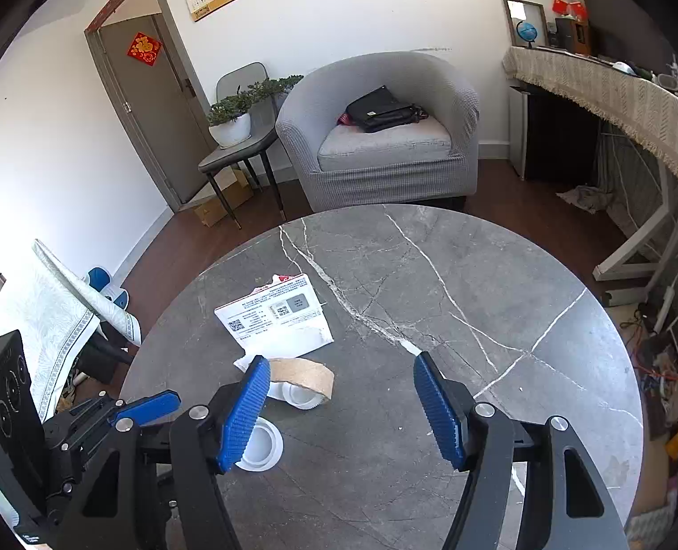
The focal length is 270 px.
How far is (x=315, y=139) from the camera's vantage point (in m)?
0.922

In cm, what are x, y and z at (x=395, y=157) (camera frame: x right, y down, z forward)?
(19.2, -40.5, 86.5)

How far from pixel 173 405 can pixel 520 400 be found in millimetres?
239

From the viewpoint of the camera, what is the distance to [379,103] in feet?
3.382

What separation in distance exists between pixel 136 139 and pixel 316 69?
1573 millimetres

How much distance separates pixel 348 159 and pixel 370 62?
0.637m

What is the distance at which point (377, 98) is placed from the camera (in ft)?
3.451

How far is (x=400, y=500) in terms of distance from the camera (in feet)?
0.373

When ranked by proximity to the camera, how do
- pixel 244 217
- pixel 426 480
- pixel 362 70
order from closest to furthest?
pixel 426 480
pixel 362 70
pixel 244 217

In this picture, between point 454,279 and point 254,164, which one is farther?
point 254,164

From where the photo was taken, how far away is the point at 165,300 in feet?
3.995

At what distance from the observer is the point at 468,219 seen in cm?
25.8

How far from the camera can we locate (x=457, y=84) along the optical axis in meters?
0.672

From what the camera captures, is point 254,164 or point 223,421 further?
point 254,164

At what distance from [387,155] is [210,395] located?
0.885 metres

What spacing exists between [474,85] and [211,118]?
1.311m

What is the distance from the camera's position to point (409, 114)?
92.6 cm

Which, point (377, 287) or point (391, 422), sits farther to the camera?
point (377, 287)

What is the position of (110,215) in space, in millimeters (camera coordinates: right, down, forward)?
(-1696, -461, 1466)

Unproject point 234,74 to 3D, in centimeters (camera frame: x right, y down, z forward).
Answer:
(-58.6, -113.9, 115.5)

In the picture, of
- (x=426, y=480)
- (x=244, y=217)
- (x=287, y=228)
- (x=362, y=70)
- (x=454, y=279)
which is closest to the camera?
(x=426, y=480)

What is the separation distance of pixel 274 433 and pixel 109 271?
211.7 centimetres

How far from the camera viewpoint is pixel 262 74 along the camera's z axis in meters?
1.126
